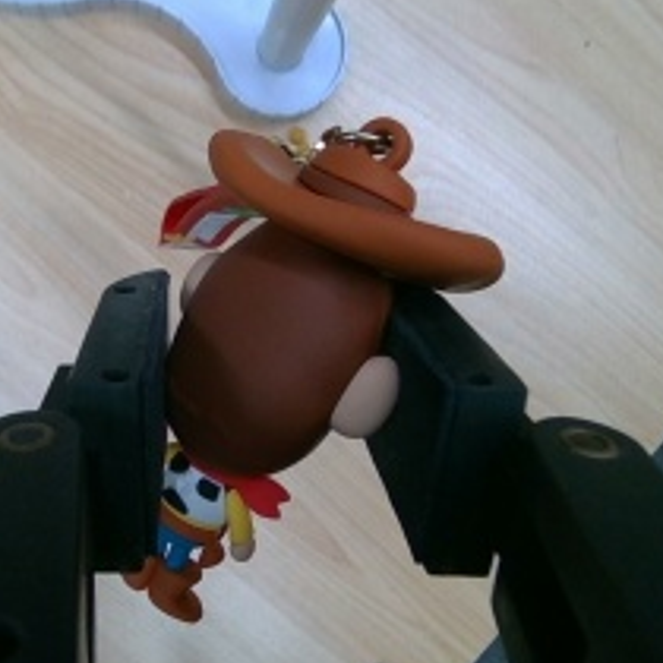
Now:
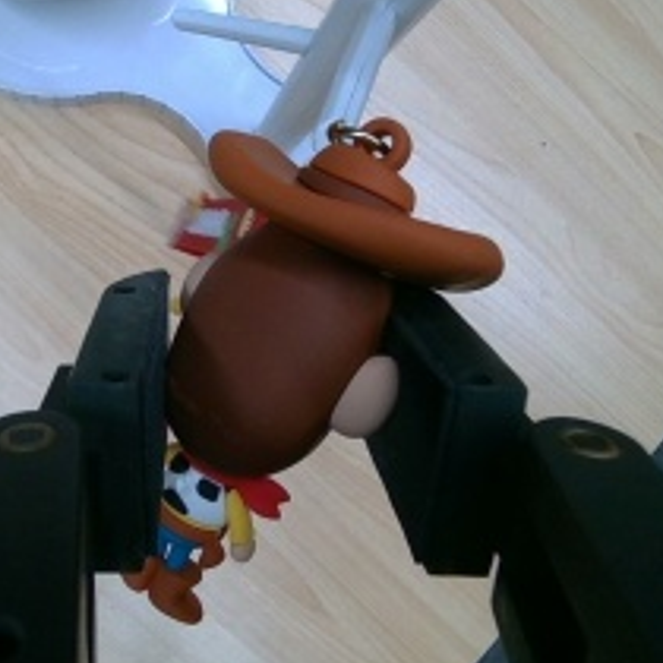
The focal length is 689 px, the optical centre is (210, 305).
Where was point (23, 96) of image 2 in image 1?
[5, 5]
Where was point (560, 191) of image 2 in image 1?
[605, 96]
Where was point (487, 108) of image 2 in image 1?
[522, 5]
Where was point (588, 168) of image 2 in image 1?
[637, 70]
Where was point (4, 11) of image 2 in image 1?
out of view
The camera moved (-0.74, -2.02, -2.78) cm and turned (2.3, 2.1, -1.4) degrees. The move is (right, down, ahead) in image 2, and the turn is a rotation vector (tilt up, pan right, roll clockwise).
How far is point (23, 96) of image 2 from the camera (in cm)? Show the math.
In image 1: (5, 5)
Lens distortion: small
Corrected for the turn = (5, 5) rotated by (-2.3, -2.1, 1.4) degrees = (-12, 29)
Parallax in y = 29 - 96 = -67 px
Pixels from centre = 29 - 305 = -276 px
Depth = (focal length * move down - pixels from centre * move ahead) / parallax = (689 * (-2.02) - (-276) * (-2.78)) / (-67) = (-1391.78 - 767.28) / (-67) = -2159.06 / (-67) = 32.2 cm
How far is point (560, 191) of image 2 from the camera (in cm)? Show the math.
In image 1: (605, 96)
Lens distortion: small
Corrected for the turn = (605, 96) rotated by (-2.3, -2.1, 1.4) degrees = (573, 139)
Parallax in y = 139 - 191 = -52 px
Pixels from centre = 139 - 305 = -166 px
Depth = (focal length * move down - pixels from centre * move ahead) / parallax = (689 * (-2.02) - (-166) * (-2.78)) / (-52) = (-1391.78 - 461.48) / (-52) = -1853.26 / (-52) = 35.6 cm
